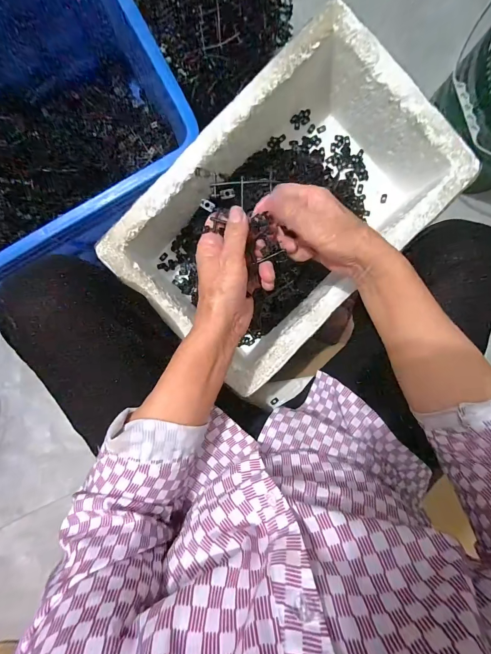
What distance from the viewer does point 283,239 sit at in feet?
1.071

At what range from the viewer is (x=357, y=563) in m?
0.205

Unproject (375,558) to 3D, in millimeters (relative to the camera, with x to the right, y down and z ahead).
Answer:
(91, 161, 205)

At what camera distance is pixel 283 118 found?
0.473 meters

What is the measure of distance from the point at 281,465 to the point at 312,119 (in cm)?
50.8

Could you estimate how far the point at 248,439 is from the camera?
1.163 feet

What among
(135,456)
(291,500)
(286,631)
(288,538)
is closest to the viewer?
(286,631)

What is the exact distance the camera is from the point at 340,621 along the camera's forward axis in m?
0.175

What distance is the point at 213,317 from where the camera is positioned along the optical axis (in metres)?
0.273

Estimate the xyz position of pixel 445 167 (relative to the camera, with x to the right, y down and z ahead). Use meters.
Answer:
(0.257, -0.205, 0.386)

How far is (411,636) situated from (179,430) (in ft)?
0.694

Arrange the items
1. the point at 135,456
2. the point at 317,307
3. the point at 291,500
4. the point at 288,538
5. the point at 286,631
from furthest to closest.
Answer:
1. the point at 317,307
2. the point at 135,456
3. the point at 291,500
4. the point at 288,538
5. the point at 286,631

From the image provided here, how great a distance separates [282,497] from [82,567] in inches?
6.36

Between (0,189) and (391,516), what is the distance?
0.800m

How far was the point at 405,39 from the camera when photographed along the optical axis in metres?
0.688

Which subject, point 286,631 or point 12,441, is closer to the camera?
point 286,631

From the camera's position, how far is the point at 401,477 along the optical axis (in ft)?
1.206

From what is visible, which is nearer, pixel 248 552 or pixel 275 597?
pixel 275 597

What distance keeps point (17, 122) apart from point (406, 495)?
0.852 meters

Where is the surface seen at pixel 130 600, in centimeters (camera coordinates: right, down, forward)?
(-8.0, 19.0, 20.4)

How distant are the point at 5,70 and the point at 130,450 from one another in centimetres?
66.2

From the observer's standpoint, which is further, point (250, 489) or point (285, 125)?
point (285, 125)

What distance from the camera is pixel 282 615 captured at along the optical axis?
0.174 meters
